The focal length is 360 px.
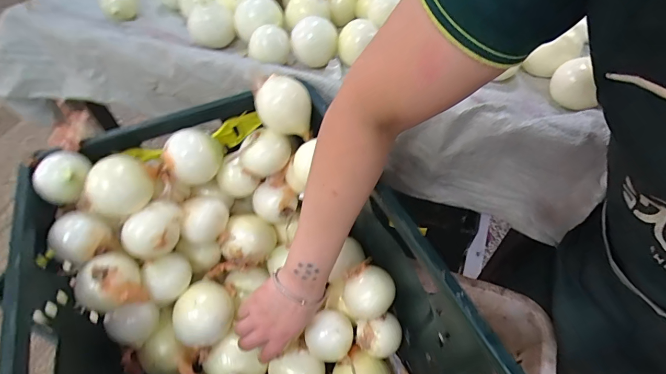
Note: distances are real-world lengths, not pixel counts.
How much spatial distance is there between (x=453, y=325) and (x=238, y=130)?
1.349 feet

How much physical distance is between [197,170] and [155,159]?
0.223ft

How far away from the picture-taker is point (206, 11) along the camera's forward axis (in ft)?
1.998

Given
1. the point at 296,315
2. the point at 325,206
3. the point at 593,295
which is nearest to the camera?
the point at 325,206

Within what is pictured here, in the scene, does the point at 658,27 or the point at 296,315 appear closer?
the point at 658,27

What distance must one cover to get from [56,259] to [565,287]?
27.44 inches

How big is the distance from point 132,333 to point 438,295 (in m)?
0.408

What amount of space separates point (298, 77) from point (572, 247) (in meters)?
0.460

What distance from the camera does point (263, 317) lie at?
45.3 centimetres

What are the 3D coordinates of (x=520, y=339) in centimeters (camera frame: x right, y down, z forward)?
(33.6, 27.3, 63.6)

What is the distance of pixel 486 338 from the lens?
0.315m

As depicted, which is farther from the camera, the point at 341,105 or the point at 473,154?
the point at 473,154

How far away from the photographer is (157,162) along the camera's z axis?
0.510m

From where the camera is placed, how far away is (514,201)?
544mm

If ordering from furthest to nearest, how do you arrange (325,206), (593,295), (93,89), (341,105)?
(93,89) > (593,295) > (325,206) > (341,105)

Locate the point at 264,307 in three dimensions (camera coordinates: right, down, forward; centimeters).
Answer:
(-8.6, 15.2, 44.6)

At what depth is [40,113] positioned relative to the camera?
2.701 ft

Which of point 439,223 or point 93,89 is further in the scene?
point 439,223

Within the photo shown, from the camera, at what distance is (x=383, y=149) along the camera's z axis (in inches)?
13.84

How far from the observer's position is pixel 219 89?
596 mm

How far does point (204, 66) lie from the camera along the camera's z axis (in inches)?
22.65

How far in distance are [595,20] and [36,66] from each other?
948 mm

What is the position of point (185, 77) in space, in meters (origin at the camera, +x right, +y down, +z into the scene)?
(-0.248, -0.184, 0.598)
